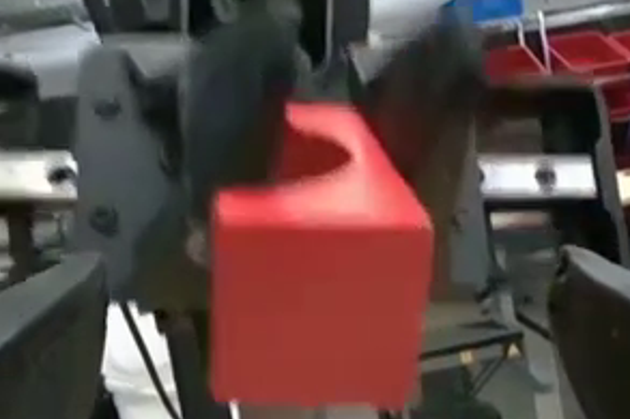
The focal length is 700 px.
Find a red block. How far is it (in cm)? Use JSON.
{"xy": [317, 256], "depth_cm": 9.6}
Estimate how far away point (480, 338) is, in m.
2.365
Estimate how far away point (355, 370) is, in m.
0.100
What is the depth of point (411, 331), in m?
0.099
